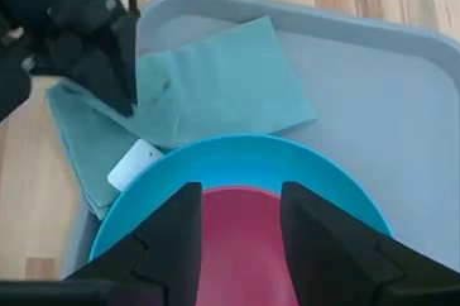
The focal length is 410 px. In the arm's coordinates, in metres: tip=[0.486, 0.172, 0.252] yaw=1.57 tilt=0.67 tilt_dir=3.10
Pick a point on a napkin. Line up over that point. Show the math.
Napkin: at (214, 84)
Going straight down, the gripper lands at: (204, 240)
Error right in the image ≈ 0.009 m
Error up in the image ≈ 0.142 m
Image right, in the arm's axes = (cos(yaw), sin(yaw)) = (cos(1.57), sin(1.57)) = (0.001, 1.000)
Image up, in the arm's axes = (-sin(yaw), cos(yaw)) = (-1.000, 0.001)
Move = error right · image right + error up · image up = 0.009 · (0.001, 1.000) + 0.142 · (-1.000, 0.001) = (-0.142, 0.009) m
New position = tip + move = (0.486, 0.172) + (-0.142, 0.009) = (0.344, 0.181) m
Distance to move = √((-0.142)² + 0.009²) = 0.142 m
Already lined up (within 0.02 m)? 0.142 ≥ 0.02, so no
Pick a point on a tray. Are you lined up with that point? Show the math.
Tray: at (403, 137)
Going straight down, the gripper lands at: (204, 240)
Error right in the image ≈ 0.190 m
Error up in the image ≈ 0.096 m
Image right, in the arm's axes = (cos(yaw), sin(yaw)) = (cos(1.57), sin(1.57)) = (0.001, 1.000)
Image up, in the arm's axes = (-sin(yaw), cos(yaw)) = (-1.000, 0.001)
Move = error right · image right + error up · image up = 0.190 · (0.001, 1.000) + 0.096 · (-1.000, 0.001) = (-0.096, 0.190) m
New position = tip + move = (0.486, 0.172) + (-0.096, 0.190) = (0.390, 0.362) m
Distance to move = √((-0.096)² + 0.190²) = 0.213 m
Lined up (within 0.02 m)? 0.213 ≥ 0.02, so no
